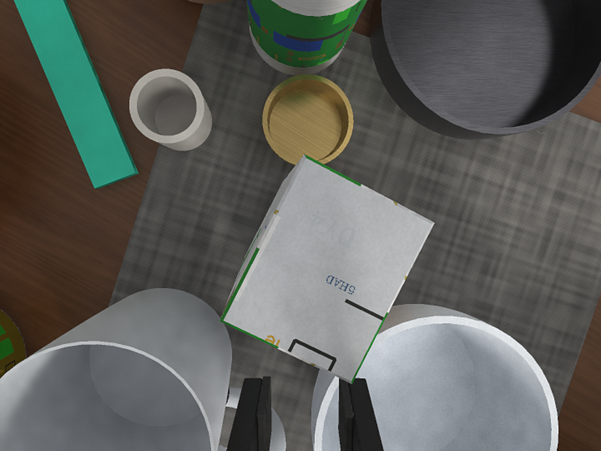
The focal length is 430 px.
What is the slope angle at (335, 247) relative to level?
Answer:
0°
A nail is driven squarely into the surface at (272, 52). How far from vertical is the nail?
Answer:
90°
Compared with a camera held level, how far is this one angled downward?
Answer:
85°
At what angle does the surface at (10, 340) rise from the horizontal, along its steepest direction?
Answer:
90°
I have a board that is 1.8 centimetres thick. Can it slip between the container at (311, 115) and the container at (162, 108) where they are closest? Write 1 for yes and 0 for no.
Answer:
1
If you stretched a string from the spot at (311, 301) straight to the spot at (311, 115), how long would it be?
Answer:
15.3 centimetres
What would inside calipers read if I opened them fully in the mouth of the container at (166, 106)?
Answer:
2.8 centimetres
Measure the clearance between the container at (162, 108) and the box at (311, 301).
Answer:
4.8 centimetres
